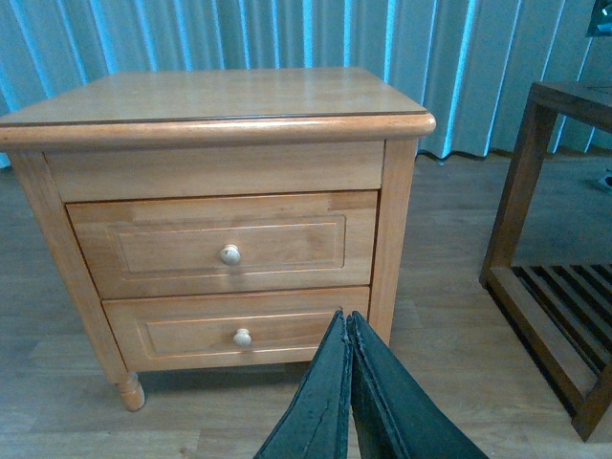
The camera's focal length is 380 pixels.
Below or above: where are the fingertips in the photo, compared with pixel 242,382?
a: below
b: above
b
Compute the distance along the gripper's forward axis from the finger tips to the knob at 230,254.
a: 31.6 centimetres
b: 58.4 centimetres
a
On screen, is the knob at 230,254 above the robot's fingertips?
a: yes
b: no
a
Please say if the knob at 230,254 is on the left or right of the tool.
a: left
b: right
a
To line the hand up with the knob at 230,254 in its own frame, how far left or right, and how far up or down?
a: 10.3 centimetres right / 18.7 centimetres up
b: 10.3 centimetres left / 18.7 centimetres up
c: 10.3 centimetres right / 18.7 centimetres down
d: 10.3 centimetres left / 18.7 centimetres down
d
